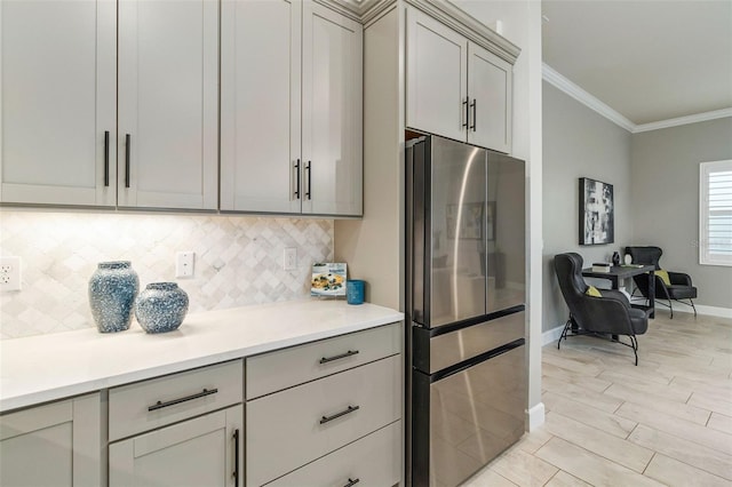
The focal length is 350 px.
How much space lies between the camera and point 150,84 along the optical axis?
4.30ft

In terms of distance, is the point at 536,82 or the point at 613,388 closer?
the point at 536,82

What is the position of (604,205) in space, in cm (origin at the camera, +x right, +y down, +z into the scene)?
(350, -56, 514)

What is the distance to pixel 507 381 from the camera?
2.07m

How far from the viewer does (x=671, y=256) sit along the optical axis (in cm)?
583

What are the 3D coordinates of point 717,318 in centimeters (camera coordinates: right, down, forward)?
(533, 113, 530)

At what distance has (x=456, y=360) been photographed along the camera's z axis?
1752 millimetres

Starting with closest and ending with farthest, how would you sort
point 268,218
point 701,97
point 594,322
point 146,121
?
point 146,121 → point 268,218 → point 594,322 → point 701,97

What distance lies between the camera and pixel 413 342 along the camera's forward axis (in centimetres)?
170

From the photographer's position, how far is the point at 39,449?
0.91 metres

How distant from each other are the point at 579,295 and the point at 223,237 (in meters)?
3.67

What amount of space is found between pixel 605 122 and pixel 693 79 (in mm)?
1105

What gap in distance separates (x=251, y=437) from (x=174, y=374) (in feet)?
1.21

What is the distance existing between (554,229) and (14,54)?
181 inches

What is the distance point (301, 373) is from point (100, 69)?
1.31 metres

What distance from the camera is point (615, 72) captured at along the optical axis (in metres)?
4.25

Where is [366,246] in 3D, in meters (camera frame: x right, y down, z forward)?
(0.00, 0.02, 1.92)

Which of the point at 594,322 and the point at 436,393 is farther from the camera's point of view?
the point at 594,322

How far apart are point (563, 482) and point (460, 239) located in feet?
4.73

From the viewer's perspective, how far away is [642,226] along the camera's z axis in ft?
20.2

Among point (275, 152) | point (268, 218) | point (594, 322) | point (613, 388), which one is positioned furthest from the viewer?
point (594, 322)

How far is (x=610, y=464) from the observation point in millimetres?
2033

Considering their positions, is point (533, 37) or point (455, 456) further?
point (533, 37)
